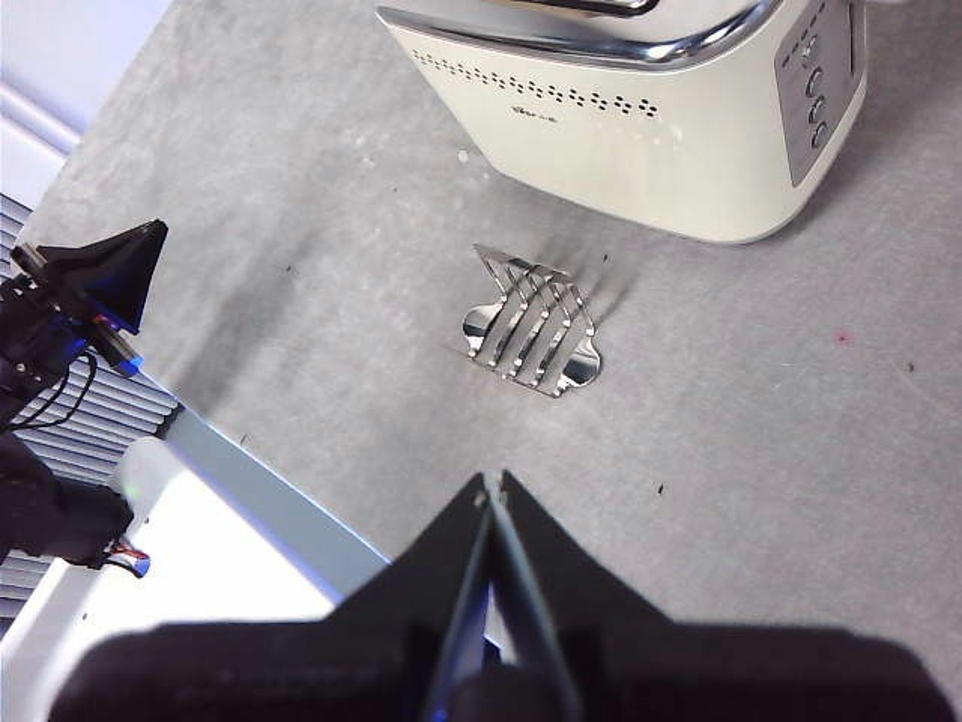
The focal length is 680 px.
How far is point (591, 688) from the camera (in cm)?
6.1
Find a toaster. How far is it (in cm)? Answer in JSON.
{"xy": [647, 122], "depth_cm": 32.8}
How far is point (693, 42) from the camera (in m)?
0.278
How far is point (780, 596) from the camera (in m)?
0.354
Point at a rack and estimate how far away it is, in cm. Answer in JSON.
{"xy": [534, 319], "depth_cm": 47.7}
